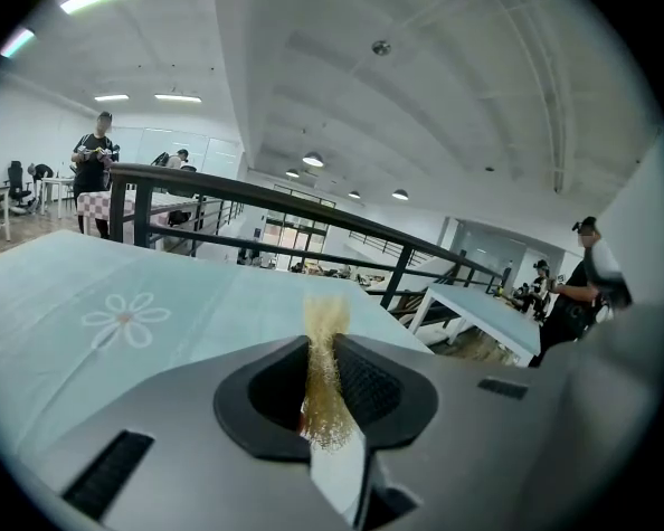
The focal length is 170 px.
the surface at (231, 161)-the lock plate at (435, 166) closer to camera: can't see any lock plate
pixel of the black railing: (301, 209)
